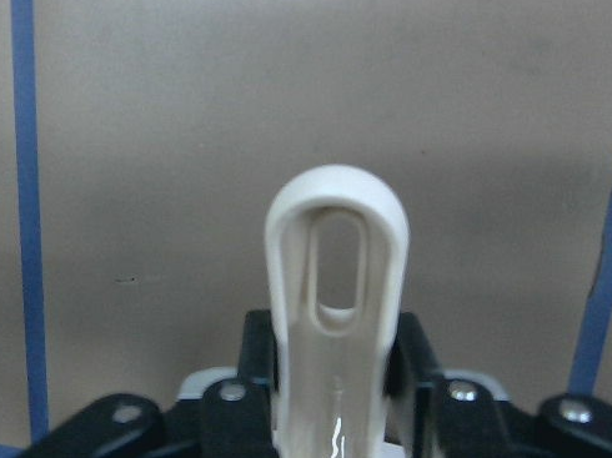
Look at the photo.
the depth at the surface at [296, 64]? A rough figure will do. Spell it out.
Twenty-two centimetres
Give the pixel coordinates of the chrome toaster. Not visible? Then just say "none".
none
